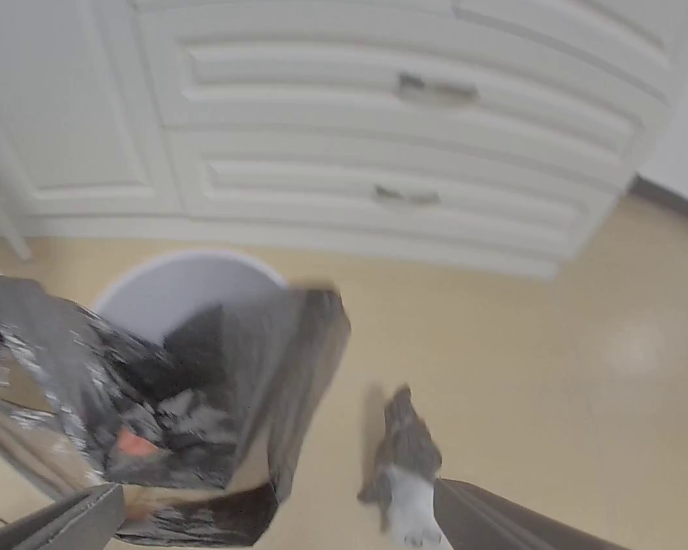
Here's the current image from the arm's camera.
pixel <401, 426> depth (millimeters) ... 382
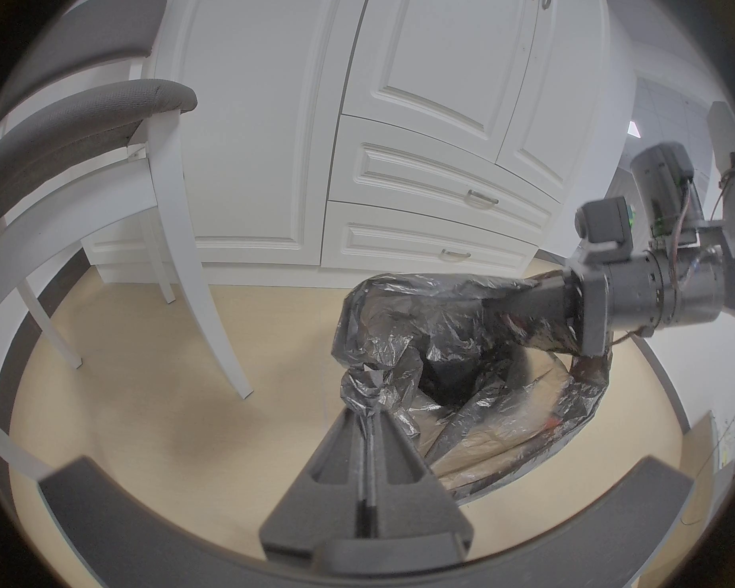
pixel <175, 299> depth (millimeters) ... 438
